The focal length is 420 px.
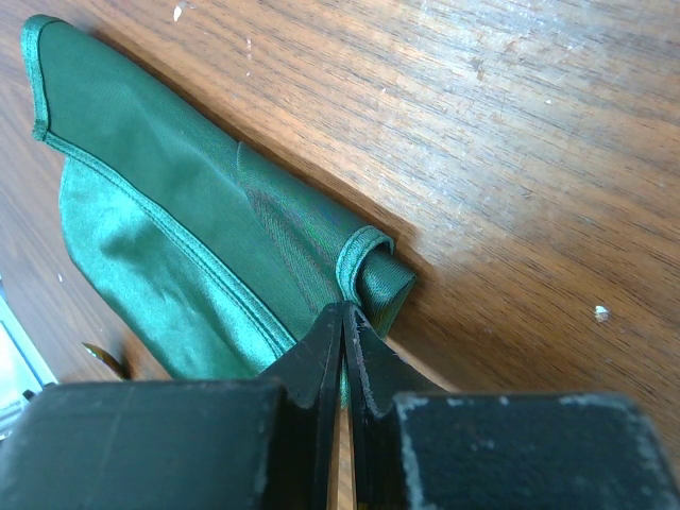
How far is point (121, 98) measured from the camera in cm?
20.2

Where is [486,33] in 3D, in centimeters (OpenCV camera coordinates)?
(3.4, -5.6, 10.1)

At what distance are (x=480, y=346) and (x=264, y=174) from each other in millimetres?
99

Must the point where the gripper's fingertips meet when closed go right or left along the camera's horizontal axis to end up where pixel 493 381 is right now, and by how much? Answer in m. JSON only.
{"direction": "right", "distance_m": 0.046}

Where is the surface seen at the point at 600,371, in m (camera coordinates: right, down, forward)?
(0.066, 0.029, 0.108)

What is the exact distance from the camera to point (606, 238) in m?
0.098

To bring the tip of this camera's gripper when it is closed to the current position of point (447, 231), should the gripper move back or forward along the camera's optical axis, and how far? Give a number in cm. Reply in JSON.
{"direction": "back", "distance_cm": 2.6}

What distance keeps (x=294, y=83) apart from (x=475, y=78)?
6.5cm

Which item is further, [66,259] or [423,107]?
[66,259]

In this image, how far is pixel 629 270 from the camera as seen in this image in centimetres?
9.7

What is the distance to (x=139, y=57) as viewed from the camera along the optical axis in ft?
0.657

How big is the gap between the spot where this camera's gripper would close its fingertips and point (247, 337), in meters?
0.071

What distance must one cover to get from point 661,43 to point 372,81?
0.231 feet

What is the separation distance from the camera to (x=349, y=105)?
0.133 meters

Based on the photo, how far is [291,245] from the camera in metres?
0.157

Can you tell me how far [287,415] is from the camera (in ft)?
0.130

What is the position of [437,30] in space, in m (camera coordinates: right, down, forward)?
(0.023, -0.061, 0.108)

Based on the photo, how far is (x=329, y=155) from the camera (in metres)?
0.143

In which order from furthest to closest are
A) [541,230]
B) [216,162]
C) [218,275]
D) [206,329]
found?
[206,329] > [218,275] > [216,162] > [541,230]

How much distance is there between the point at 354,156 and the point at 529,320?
0.241ft

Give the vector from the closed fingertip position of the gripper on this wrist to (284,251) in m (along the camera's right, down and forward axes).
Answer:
(-0.023, -0.022, 0.011)

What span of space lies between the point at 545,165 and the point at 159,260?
0.204 m

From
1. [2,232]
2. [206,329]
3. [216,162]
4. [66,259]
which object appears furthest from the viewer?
[2,232]

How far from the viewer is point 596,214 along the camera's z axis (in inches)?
3.86

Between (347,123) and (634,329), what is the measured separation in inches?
3.89

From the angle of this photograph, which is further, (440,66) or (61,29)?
(61,29)

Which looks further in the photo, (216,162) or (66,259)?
(66,259)
